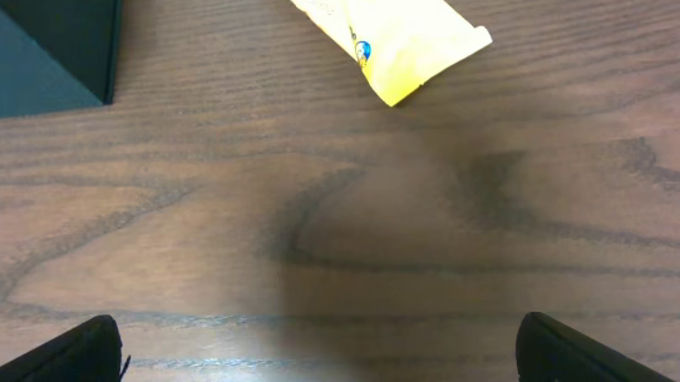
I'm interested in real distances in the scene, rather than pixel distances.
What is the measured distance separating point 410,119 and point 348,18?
0.189 feet

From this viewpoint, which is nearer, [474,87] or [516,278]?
[516,278]

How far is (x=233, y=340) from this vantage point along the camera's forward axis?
0.572ft

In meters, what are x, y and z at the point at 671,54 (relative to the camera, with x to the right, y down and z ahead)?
(0.165, -0.068, 0.214)

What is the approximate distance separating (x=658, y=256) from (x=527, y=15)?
133 mm

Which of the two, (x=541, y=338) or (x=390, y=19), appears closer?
(x=541, y=338)

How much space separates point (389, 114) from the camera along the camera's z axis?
207mm

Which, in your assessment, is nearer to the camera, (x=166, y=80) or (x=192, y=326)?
(x=192, y=326)

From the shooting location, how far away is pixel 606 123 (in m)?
0.203

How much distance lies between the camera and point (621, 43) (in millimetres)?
217

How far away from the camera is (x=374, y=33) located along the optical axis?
0.627 ft

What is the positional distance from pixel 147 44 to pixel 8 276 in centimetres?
14.0

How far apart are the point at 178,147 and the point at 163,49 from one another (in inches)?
2.45

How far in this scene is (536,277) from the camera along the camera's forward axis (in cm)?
18.1

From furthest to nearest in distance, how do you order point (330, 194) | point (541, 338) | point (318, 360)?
point (330, 194), point (318, 360), point (541, 338)

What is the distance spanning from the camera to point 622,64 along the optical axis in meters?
0.213

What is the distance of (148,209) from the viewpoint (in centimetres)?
19.3

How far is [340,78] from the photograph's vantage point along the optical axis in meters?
0.214

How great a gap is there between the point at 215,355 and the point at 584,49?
0.233m

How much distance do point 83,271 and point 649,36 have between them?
0.304 meters

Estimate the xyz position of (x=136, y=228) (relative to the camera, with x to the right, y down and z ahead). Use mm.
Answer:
(-99, 18, 190)

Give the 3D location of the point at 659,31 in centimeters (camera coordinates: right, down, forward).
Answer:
(16.2, -8.1, 21.8)

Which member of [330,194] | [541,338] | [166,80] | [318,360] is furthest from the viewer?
[166,80]
